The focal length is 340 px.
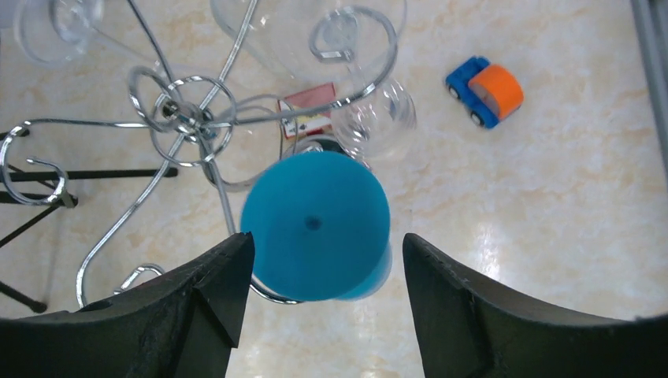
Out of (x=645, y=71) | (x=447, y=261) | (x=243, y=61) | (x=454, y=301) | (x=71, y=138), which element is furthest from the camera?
(x=71, y=138)

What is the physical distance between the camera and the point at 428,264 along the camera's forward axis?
0.11 m

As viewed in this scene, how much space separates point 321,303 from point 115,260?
37.6 cm

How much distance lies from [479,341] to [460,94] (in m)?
0.45

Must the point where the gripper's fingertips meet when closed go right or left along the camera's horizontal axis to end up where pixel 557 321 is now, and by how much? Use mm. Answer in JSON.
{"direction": "right", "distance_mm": 42}

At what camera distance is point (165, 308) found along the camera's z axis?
0.238ft

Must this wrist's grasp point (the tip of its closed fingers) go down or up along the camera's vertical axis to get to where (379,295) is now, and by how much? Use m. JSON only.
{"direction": "down", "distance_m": 0.128}

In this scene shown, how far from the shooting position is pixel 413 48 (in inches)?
20.00

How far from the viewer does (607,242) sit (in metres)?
0.43

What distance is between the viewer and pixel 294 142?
525 mm

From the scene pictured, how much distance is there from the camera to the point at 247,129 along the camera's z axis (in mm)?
555

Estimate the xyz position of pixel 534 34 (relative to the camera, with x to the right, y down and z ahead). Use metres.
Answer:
(0.281, -0.220, 0.473)

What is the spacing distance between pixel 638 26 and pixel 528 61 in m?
0.14

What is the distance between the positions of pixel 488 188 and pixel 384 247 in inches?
14.12

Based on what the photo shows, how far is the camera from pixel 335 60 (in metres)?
0.51

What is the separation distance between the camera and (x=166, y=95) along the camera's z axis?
7.29 inches

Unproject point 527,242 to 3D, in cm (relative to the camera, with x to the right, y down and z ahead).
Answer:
(25.6, 6.8, 44.8)

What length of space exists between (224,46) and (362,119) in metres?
0.28

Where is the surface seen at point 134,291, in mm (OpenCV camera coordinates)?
(-49, 25, 83)

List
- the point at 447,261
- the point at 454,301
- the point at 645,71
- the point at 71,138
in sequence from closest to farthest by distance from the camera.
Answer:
1. the point at 454,301
2. the point at 447,261
3. the point at 645,71
4. the point at 71,138

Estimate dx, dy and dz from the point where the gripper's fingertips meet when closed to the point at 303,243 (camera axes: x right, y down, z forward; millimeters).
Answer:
(-11, 5, 19)

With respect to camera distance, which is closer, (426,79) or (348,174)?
(348,174)

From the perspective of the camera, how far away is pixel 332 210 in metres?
0.17

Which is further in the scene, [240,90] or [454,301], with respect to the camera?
[240,90]

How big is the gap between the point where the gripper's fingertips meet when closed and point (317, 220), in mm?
23

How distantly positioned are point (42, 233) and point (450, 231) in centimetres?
72.3

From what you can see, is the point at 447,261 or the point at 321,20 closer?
the point at 447,261
